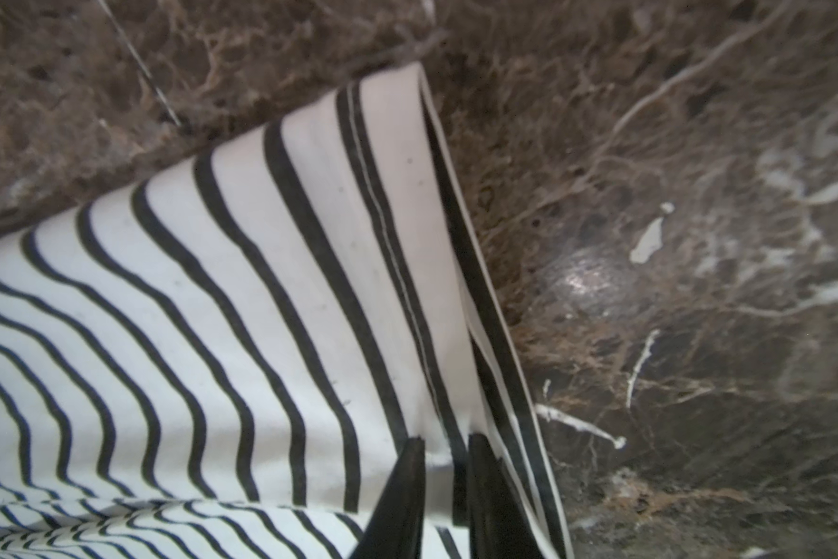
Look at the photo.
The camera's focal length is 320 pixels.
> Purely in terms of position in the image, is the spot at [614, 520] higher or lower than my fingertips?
The spot at [614, 520] is lower in the image.
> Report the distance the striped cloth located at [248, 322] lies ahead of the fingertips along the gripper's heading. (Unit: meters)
0.008 metres or so.
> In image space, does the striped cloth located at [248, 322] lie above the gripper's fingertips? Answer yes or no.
Yes.
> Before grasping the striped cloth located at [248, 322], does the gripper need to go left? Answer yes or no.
Yes
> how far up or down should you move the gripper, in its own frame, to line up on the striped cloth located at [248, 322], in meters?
Jog 0.038 metres up.
